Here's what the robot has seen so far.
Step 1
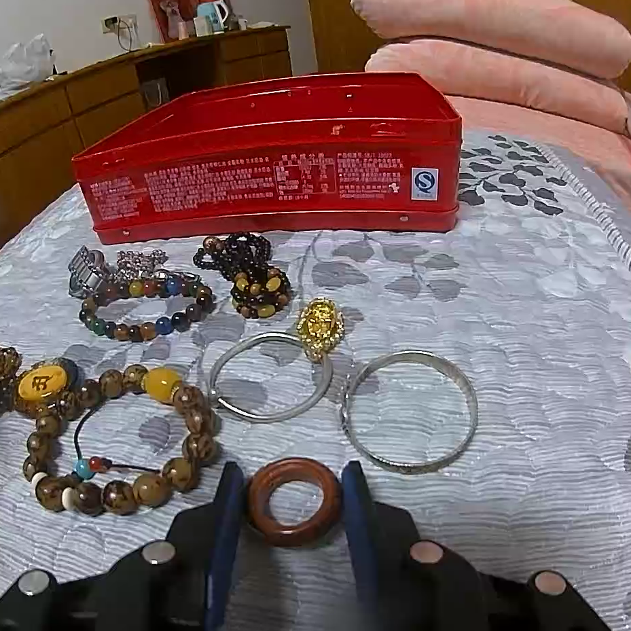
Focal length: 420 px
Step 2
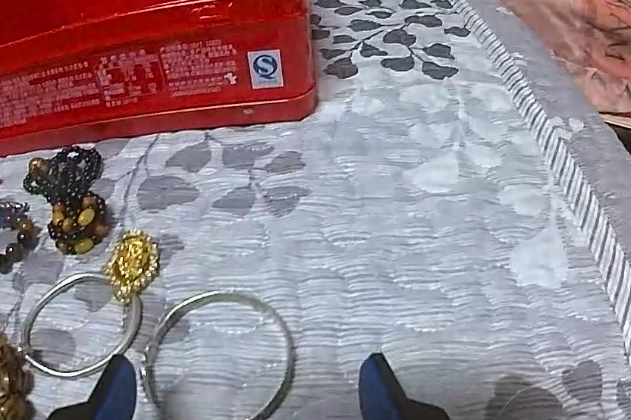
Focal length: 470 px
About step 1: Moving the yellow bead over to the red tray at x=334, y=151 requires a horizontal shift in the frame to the right.
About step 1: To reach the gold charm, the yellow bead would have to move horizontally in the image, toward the right.
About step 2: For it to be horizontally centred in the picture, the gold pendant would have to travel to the right.
